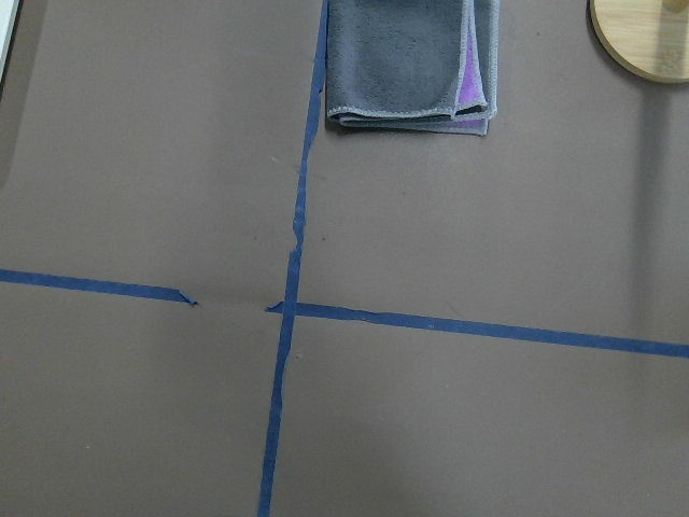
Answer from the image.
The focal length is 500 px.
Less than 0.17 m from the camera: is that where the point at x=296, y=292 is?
No.
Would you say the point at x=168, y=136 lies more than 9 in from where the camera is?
Yes.
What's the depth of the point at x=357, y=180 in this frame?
The camera is 403 mm from the point at x=357, y=180.
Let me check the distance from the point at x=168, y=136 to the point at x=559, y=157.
I'd say 318 mm.
